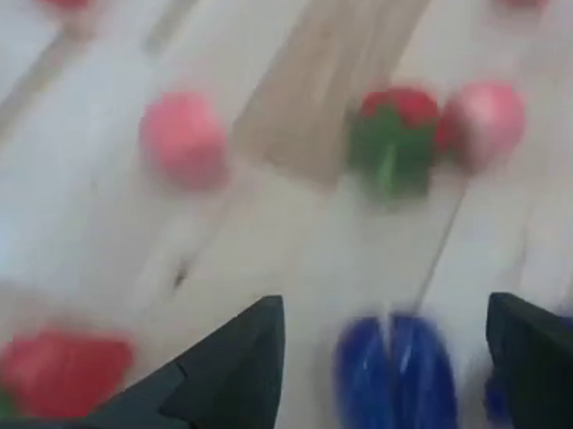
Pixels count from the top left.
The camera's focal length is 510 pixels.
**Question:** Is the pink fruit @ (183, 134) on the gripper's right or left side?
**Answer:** Left

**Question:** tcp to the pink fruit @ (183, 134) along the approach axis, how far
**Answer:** 66 mm

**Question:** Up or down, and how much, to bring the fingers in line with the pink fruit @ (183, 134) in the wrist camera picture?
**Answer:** Up: 26 mm

